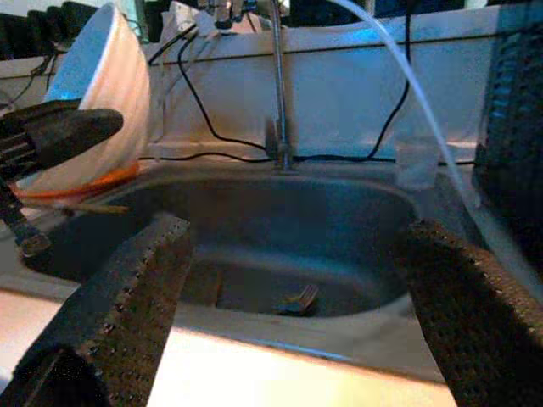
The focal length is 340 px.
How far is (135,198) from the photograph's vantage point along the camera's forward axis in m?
0.585

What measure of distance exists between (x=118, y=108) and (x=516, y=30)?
0.393 metres

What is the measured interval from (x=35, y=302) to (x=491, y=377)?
339 millimetres

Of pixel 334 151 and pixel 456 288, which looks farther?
pixel 334 151

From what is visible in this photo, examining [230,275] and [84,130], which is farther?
[230,275]

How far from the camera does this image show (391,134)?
583 millimetres

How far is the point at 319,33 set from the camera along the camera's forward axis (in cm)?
54.1

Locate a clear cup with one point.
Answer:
[416, 165]

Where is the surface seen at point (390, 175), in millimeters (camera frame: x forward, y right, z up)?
(534, 188, 35)

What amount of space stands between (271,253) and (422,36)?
425mm

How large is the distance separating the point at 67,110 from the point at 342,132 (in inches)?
18.37

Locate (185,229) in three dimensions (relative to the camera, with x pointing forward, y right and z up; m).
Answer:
(0.095, -0.024, -0.009)

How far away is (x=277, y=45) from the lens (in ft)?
1.786

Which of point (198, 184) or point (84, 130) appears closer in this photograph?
point (84, 130)

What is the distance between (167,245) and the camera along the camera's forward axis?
81 millimetres

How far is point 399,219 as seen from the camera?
464 millimetres

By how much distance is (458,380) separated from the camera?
73 mm

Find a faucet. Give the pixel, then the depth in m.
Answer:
(278, 86), 0.574 m

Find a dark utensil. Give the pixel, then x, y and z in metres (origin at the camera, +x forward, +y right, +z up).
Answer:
(293,299), at (0.538, 0.035, -0.160)

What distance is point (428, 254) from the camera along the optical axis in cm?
8.4
